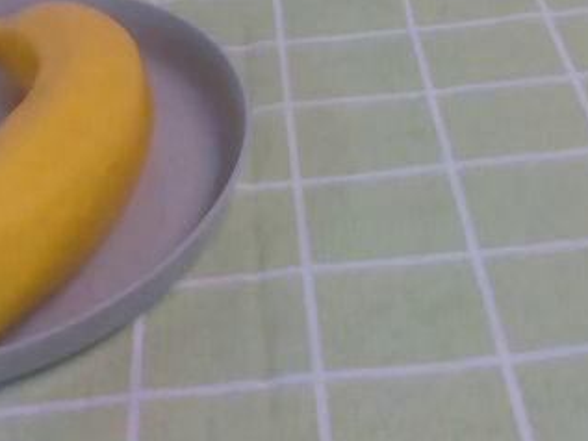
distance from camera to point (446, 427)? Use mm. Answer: 288 millimeters
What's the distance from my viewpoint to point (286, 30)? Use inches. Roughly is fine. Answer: 17 inches
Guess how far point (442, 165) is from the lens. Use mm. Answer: 365 millimeters
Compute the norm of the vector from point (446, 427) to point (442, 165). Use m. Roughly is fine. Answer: 0.11 meters
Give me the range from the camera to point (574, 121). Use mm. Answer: 378 millimeters
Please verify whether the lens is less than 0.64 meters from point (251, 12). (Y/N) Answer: Y
